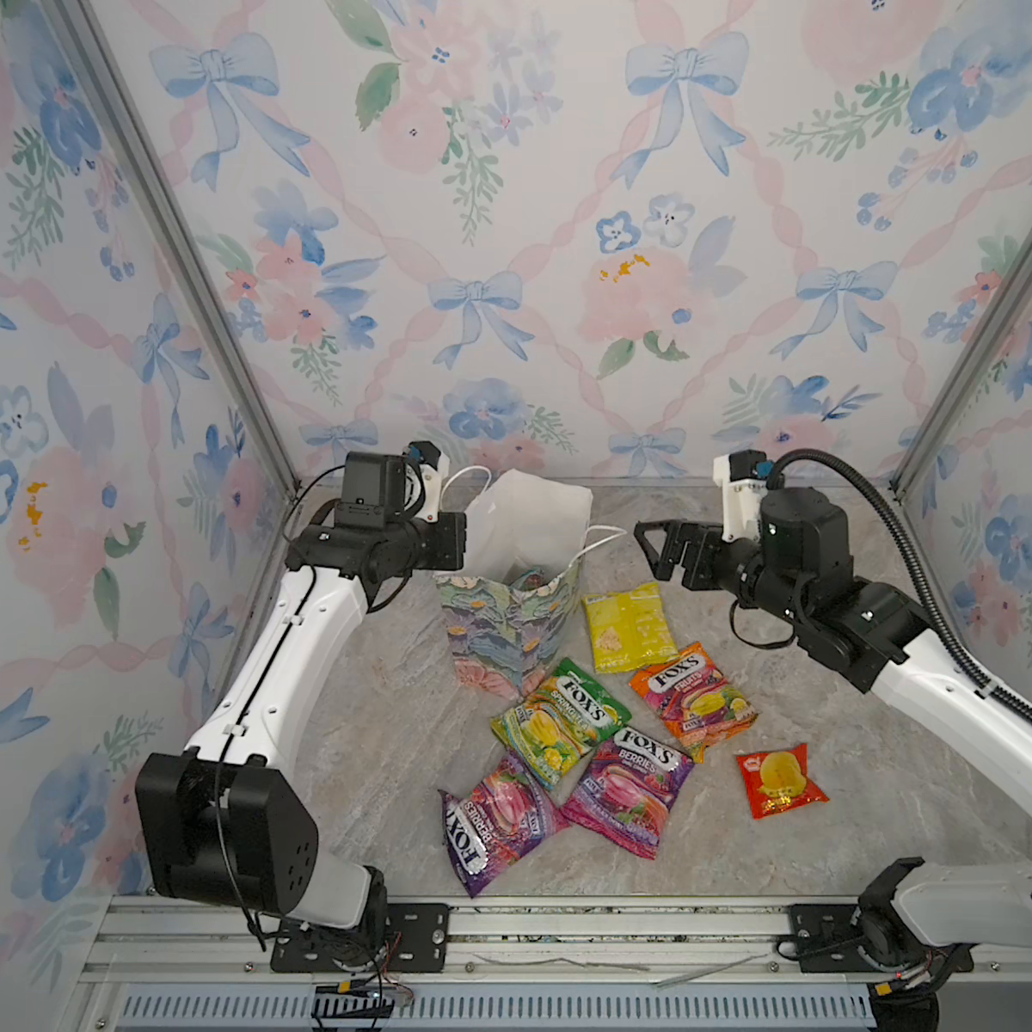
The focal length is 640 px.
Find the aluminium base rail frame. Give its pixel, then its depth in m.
(506, 967), 0.741 m
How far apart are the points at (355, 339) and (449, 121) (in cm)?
35.7
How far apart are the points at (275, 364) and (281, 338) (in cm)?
5.3
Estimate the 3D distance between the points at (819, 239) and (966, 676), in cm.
70.3
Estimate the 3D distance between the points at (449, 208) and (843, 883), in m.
1.023
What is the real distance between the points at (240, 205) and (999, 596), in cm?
125.8
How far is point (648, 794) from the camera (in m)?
0.834
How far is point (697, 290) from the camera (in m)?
0.979
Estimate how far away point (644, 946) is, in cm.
76.4
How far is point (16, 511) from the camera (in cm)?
62.4
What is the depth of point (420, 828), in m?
0.835
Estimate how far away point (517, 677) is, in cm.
90.1
